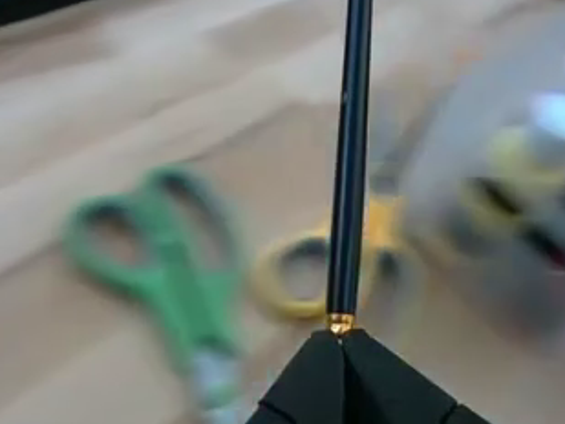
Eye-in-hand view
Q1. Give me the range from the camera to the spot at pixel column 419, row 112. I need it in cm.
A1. 40

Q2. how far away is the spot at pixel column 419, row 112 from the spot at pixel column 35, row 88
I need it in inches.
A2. 9

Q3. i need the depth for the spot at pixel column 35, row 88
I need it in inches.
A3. 13

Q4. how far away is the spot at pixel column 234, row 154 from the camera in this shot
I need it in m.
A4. 0.33

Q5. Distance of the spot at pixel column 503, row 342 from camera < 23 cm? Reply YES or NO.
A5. NO

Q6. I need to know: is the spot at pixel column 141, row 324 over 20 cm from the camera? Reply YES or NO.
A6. YES

